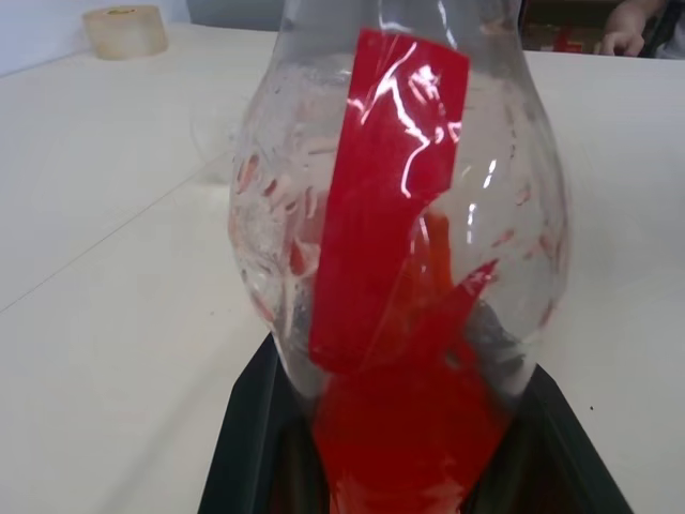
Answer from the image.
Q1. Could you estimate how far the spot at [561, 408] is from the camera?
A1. 66 millimetres.

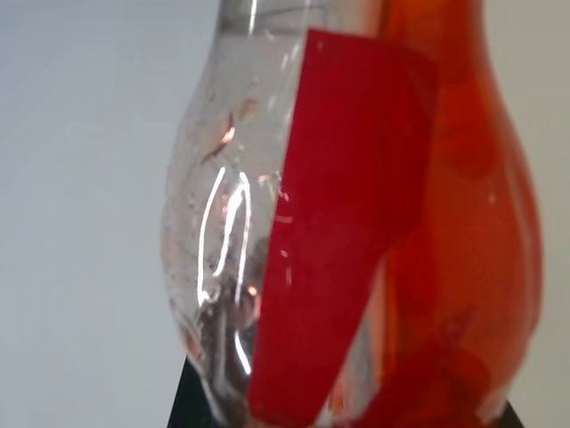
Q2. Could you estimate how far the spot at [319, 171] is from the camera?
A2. 234 millimetres.

